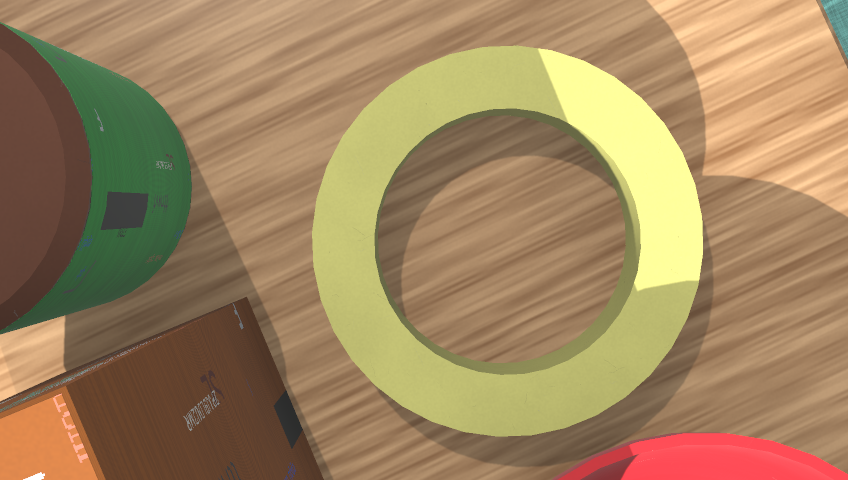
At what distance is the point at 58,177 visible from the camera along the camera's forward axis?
0.759 feet

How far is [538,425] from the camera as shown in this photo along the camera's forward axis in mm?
319

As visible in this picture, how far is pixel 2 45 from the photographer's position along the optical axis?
23.1 centimetres

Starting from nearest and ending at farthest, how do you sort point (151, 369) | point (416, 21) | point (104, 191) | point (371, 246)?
point (151, 369) → point (104, 191) → point (371, 246) → point (416, 21)

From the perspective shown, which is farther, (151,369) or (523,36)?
(523,36)

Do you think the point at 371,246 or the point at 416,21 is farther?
the point at 416,21

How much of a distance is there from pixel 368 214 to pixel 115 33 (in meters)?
0.099

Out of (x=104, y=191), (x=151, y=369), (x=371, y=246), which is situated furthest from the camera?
(x=371, y=246)

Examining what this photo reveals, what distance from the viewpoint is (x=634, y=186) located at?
0.317 meters

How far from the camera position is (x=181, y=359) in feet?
0.783

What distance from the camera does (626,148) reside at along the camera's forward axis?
317mm

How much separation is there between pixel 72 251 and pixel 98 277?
3.4 cm

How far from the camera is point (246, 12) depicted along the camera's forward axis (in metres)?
0.340

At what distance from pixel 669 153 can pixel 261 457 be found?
14.1cm

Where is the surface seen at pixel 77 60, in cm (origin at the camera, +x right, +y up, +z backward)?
(-8.5, 4.4, -27.3)

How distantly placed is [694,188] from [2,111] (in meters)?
0.186

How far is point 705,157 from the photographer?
341mm

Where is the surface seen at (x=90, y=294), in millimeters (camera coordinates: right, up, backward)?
(-83, -14, -278)

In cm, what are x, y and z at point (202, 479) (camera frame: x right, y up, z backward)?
(-4.3, -4.7, -21.8)

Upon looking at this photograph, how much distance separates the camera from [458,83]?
31.6 centimetres

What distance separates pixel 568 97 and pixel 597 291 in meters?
0.063

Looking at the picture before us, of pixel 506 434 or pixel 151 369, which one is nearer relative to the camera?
pixel 151 369
